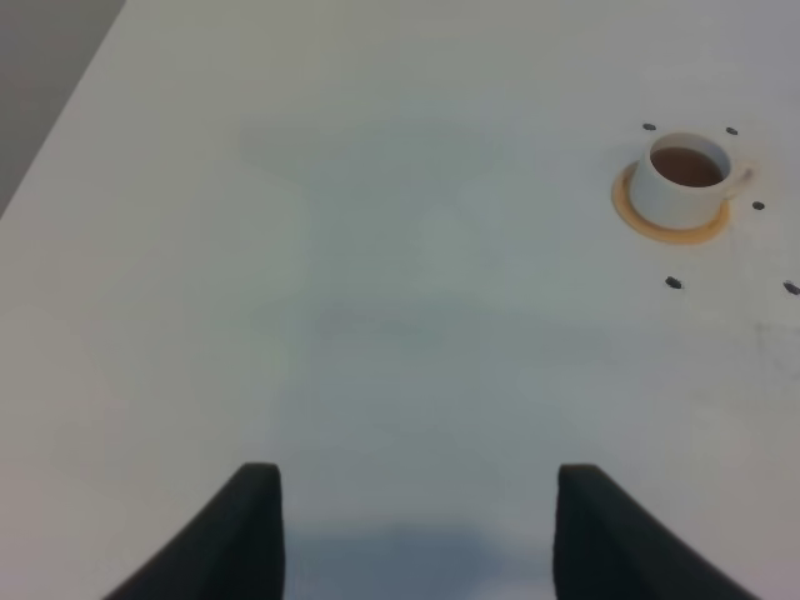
1. What's the grasp width for the white teacup in cm?
Approx. 5.2 cm.
2. How far away does the white teacup sit from the point where this was shot in cm?
Approx. 43.2 cm.
